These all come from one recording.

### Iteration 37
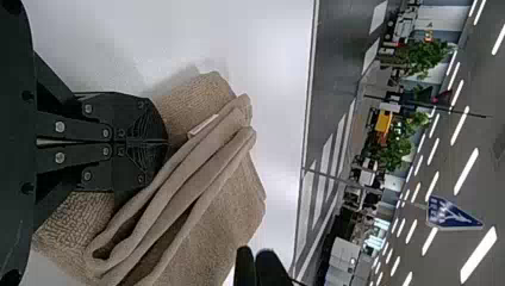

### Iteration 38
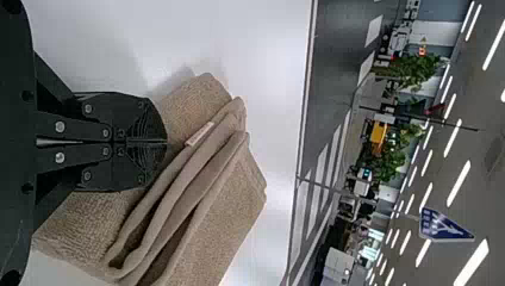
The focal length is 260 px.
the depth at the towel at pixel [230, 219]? It's 0.27 m away.
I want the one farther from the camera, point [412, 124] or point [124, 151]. The farther one is point [412, 124].
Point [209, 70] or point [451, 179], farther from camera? It's point [451, 179].
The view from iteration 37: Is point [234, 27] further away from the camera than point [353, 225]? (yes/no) no
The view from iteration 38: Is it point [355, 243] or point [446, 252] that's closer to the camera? point [446, 252]
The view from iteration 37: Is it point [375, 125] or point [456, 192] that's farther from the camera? Looks like point [375, 125].
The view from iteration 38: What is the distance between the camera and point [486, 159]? Estimated at 4.82 m.
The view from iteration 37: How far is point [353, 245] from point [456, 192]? Looks like 3.37 m.
